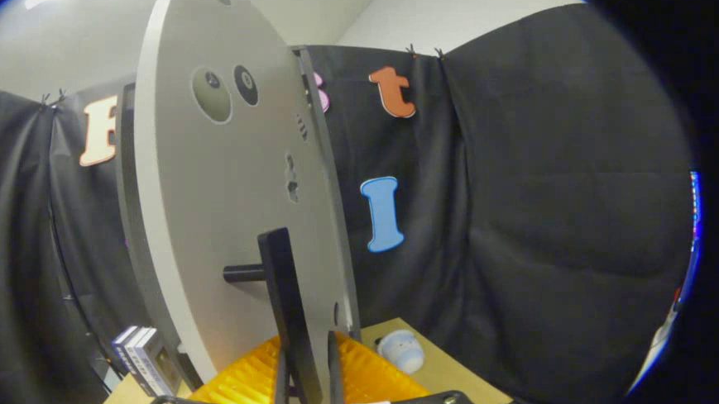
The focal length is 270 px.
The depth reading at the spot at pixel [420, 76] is one hundred thirteen centimetres.
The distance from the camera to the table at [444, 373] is sixty centimetres.
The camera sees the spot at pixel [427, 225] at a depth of one hundred eleven centimetres.
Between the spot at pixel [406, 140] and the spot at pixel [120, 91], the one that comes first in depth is the spot at pixel [120, 91].
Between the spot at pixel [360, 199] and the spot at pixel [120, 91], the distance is eighty-five centimetres.
